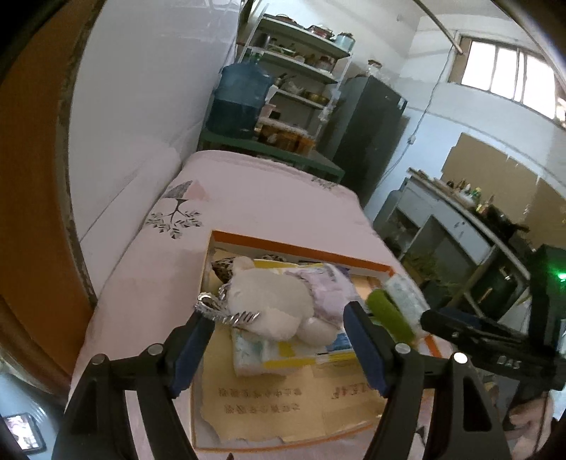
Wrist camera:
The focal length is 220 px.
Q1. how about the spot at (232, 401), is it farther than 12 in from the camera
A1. No

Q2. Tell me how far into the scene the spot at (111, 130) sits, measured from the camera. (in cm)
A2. The camera is 12.7 cm from the spot at (111, 130).

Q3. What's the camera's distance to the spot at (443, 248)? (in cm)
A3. That's 129.6 cm.

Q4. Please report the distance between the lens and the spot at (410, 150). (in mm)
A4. I'd estimate 1867 mm.

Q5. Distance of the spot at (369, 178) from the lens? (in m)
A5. It's roughly 2.262 m from the lens.

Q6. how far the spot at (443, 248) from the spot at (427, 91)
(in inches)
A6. 71.3 in

